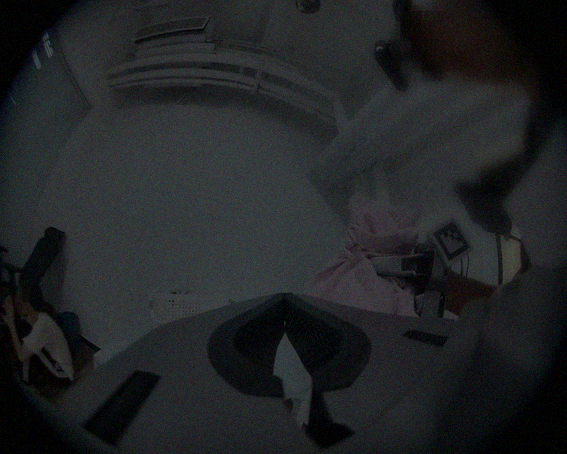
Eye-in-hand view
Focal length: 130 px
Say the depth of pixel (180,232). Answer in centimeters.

78.0

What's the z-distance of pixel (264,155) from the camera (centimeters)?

110.4

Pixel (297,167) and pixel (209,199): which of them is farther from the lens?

pixel (297,167)

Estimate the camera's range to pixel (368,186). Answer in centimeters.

92.5

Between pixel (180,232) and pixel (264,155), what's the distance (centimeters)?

92.4

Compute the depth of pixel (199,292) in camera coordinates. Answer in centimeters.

75.2

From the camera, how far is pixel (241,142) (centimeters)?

105.2

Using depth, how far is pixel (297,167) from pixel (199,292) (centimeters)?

129.6

